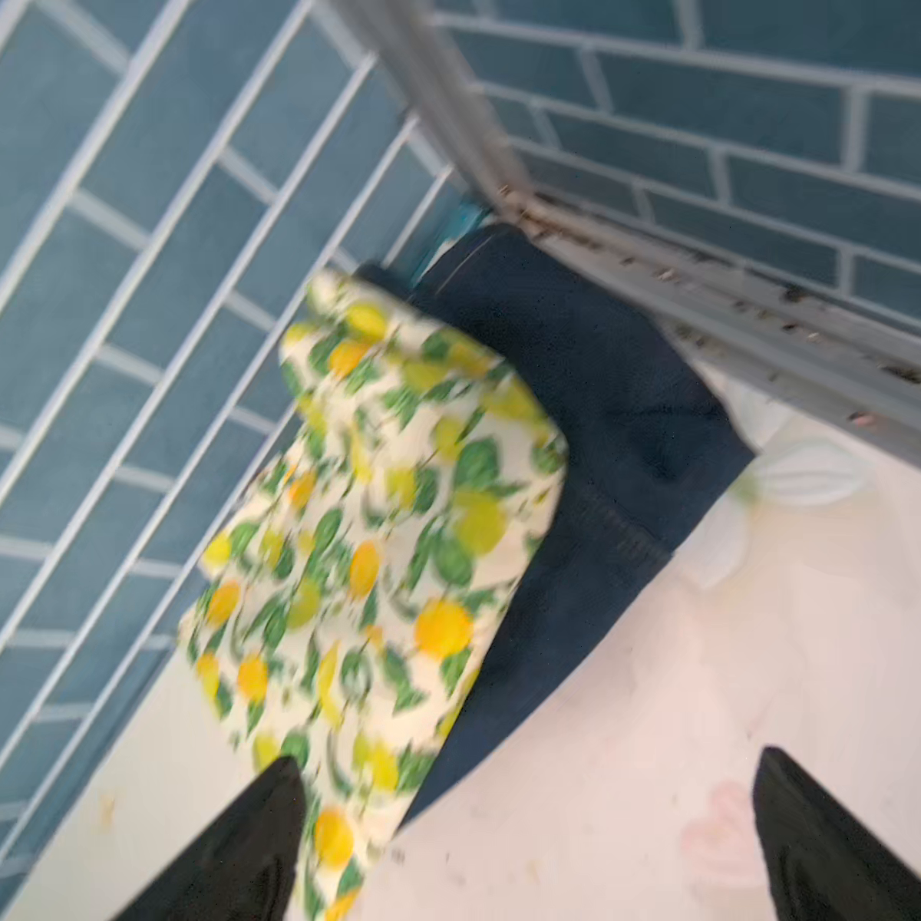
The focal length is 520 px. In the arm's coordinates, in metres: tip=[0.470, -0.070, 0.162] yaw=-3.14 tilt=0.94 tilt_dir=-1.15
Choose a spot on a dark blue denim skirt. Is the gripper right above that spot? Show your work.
Dark blue denim skirt: pixel (600, 414)
Going straight down, the gripper lands at: (690, 723)
Gap right in the picture ≈ -0.017 m
Gap up in the picture ≈ 0.119 m
Picture right, in the arm's axes = (cos(yaw), sin(yaw)) = (cos(-3.14), sin(-3.14)) = (-1.000, -0.002)
Picture up, in the arm's axes = (-sin(yaw), cos(yaw)) = (0.002, -1.000)
Move = gap right × picture right + gap up × picture up = -0.017 × (-1.000, -0.002) + 0.119 × (0.002, -1.000) = (0.017, -0.119) m
New position = tip + move = (0.470, -0.070) + (0.017, -0.119) = (0.487, -0.189) m
Length of the move = √(0.017² + (-0.119)²) = 0.120 m
Lined up (within 0.02 m)? 0.120 ≥ 0.02, so no
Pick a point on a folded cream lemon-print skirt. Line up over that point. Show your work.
Folded cream lemon-print skirt: pixel (378, 543)
Going straight down, the gripper lands at: (690, 723)
Gap right in the picture ≈ -0.113 m
Gap up in the picture ≈ 0.068 m
Picture right, in the arm's axes = (cos(yaw), sin(yaw)) = (cos(-3.14), sin(-3.14)) = (-1.000, -0.002)
Picture up, in the arm's axes = (-sin(yaw), cos(yaw)) = (0.002, -1.000)
Move = gap right × picture right + gap up × picture up = -0.113 × (-1.000, -0.002) + 0.068 × (0.002, -1.000) = (0.113, -0.068) m
New position = tip + move = (0.470, -0.070) + (0.113, -0.068) = (0.583, -0.138) m
Length of the move = √(0.113² + (-0.068)²) = 0.132 m
Lined up before moving (within 0.02 m)? 0.132 ≥ 0.02, so no
